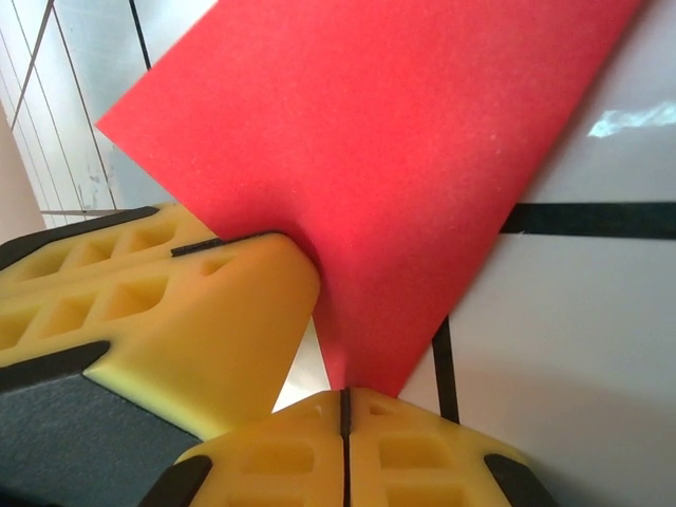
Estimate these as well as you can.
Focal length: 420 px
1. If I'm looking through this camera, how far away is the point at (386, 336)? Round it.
Somewhere near 8 centimetres.
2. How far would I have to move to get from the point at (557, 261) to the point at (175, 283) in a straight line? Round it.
It comes to 6 centimetres.
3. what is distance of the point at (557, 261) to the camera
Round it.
Looks like 5 centimetres.
